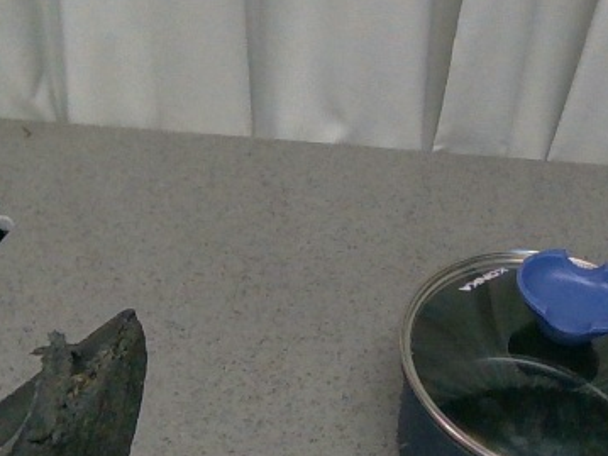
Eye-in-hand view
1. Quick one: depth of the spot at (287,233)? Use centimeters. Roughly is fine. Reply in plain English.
From the lens, the spot at (287,233) is about 60 centimeters away.
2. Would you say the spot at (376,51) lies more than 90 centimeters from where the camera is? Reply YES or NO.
NO
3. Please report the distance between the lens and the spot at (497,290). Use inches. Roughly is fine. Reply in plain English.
Seen from the camera, the spot at (497,290) lies at a depth of 15 inches.
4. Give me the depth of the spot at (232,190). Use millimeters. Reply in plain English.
The distance between the lens and the spot at (232,190) is 656 millimeters.
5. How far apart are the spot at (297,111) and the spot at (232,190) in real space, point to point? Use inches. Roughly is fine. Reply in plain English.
As the crow flies, the spot at (297,111) to the spot at (232,190) is 5 inches.
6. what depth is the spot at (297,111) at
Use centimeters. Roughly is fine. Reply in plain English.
The depth of the spot at (297,111) is 73 centimeters.
